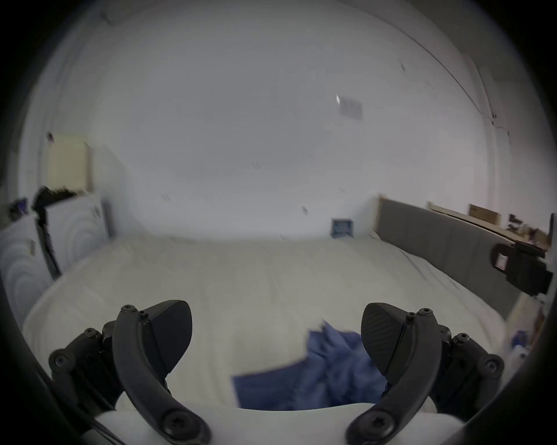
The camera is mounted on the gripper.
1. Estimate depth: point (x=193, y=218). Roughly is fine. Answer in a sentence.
The picture puts point (x=193, y=218) at a depth of 105 centimeters.
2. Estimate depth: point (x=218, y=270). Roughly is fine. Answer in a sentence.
The picture puts point (x=218, y=270) at a depth of 66 centimeters.
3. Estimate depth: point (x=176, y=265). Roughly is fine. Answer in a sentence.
The picture puts point (x=176, y=265) at a depth of 65 centimeters.
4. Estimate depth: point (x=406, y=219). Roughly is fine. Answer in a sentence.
The picture puts point (x=406, y=219) at a depth of 84 centimeters.
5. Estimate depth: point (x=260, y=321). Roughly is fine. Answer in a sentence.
The picture puts point (x=260, y=321) at a depth of 42 centimeters.
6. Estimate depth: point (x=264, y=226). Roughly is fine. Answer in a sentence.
The picture puts point (x=264, y=226) at a depth of 113 centimeters.
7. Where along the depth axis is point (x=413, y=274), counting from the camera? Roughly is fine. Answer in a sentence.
The distance between the lens and point (x=413, y=274) is 59 centimeters.
